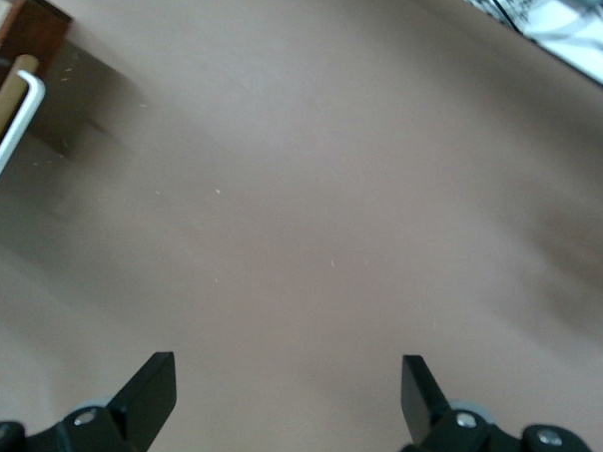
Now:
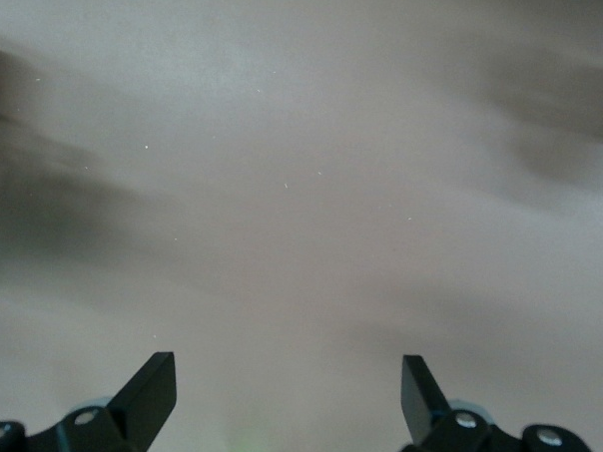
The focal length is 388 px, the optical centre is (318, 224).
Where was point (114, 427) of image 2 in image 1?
on the gripper
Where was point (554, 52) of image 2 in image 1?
[600, 218]
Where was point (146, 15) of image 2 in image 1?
[256, 81]
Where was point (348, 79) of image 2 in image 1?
[416, 187]
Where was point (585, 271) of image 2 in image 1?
[582, 420]
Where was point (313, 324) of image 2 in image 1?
[318, 395]
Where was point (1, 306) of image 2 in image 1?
[33, 292]
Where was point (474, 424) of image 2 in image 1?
on the gripper
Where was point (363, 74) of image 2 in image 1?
[430, 187]
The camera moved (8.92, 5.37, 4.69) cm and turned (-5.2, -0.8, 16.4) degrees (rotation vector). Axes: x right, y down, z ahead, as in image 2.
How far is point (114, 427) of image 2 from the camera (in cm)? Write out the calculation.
Match in image 1: it moves with the camera, so can't triangulate
Depth ≈ 10.9 cm
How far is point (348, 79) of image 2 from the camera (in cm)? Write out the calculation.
Match in image 1: (416, 187)
Lens distortion: small
Without the rotation = (416, 187) rotated by (5.2, 0.8, -16.4) degrees = (404, 124)
Disparity in x = 404 - 348 = 56 px
Pixels from centre = 404 - 318 = 86 px
Depth = (focal length × move right - pixels from centre × move ahead) / disparity = (388 × 8.92 - 86 × 4.69) / 56 = (3460.96 - 403.34) / 56 = 3057.62 / 56 = 54.6 cm
